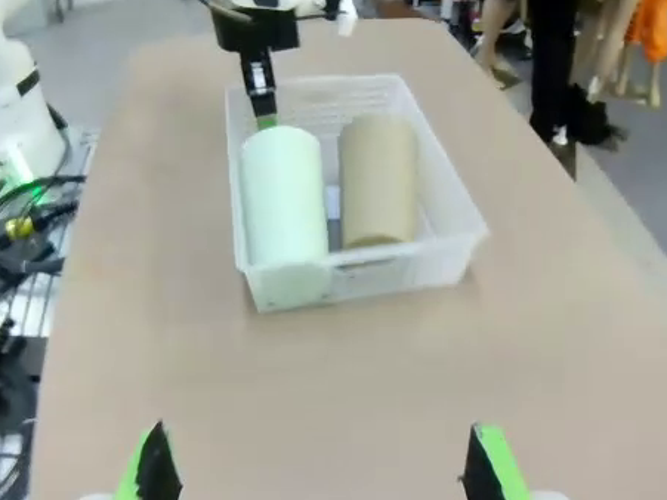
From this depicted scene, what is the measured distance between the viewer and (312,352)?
1.459 ft

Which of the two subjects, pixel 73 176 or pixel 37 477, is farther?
pixel 73 176

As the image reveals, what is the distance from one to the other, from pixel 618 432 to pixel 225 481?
0.318 meters

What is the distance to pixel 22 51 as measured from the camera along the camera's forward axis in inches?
27.91

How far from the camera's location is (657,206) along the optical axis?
1.952 metres

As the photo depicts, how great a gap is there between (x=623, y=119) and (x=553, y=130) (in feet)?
2.243

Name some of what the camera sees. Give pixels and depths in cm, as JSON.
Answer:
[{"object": "tabletop", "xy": [358, 372], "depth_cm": 43.2}]

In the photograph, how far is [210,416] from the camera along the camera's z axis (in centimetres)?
40.1

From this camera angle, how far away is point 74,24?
323.0 centimetres

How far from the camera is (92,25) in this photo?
318.1 cm

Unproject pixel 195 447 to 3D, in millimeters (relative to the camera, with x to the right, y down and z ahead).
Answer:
(-106, 151, 382)

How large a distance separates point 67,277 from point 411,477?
38.7 centimetres

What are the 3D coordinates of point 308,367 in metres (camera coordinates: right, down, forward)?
(-0.021, 0.097, 0.435)

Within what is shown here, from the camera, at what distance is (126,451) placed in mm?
376

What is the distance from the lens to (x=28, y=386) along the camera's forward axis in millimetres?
549

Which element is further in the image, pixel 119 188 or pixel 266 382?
pixel 119 188

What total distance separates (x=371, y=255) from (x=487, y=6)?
7.331 feet

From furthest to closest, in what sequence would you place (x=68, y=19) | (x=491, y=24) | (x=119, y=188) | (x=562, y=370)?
(x=68, y=19), (x=491, y=24), (x=119, y=188), (x=562, y=370)
